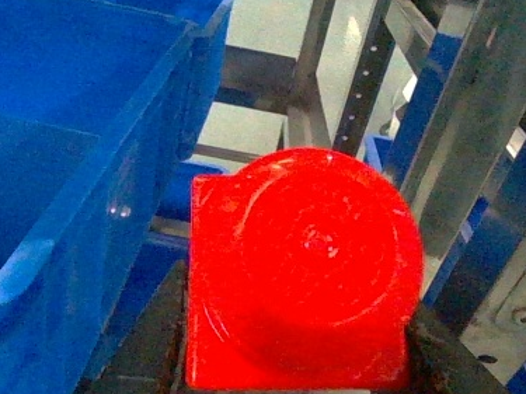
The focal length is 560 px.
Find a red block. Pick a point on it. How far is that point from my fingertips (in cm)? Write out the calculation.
Where the fingertips would meet: pixel (276, 280), depth ≈ 10.1 cm
Red block: pixel (306, 272), depth ≈ 7.0 cm
Ahead = object depth - fingertip depth = 7.0 - 10.1 = -3.1 cm
Right of the fingertips ≈ 0.1 cm
Down from the fingertips ≈ -0.8 cm
Total distance = √(ahead² + right² + down²) = √((-3.1)² + 0.1² + (-0.8)²) = 3.2 cm
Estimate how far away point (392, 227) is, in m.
0.074
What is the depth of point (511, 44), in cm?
21.9
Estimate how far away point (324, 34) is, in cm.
99.3
